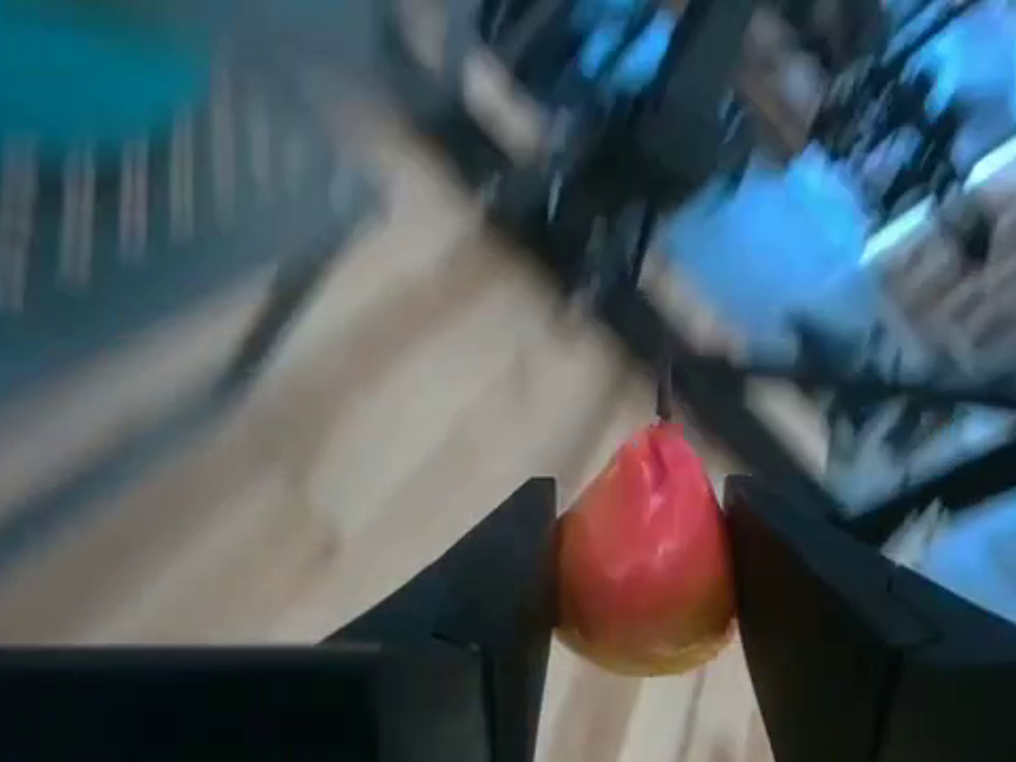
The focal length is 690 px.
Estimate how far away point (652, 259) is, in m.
0.64
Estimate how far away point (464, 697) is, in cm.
5.1
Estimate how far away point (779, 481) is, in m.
0.58
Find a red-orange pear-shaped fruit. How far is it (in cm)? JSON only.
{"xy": [646, 559], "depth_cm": 9.0}
